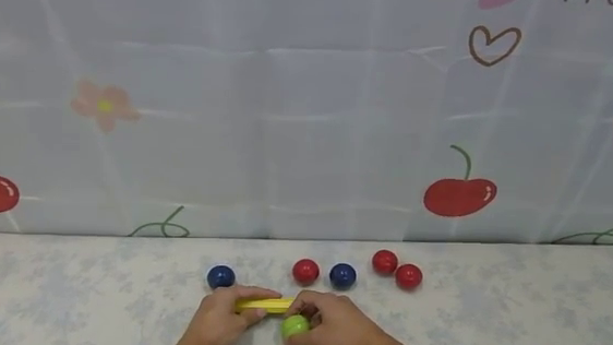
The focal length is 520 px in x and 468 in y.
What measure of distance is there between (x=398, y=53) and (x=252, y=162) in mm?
228

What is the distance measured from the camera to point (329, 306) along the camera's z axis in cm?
55.5

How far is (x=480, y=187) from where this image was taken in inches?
26.29

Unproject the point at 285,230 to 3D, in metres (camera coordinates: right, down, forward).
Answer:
(-0.028, 0.090, 0.723)

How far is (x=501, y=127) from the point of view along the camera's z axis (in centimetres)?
59.3

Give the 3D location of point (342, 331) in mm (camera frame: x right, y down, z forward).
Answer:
(38, 181, 530)

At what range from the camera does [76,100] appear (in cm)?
57.9

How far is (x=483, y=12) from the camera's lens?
1.577 feet

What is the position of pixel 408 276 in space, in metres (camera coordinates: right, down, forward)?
(0.131, 0.148, 0.656)

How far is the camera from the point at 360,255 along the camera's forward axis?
721 millimetres

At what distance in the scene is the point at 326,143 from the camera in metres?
0.60

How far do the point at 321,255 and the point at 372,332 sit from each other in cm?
20.1

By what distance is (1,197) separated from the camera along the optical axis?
69.5 cm

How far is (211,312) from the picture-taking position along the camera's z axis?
562 millimetres

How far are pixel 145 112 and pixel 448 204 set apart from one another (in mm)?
397

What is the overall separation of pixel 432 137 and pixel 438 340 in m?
0.27
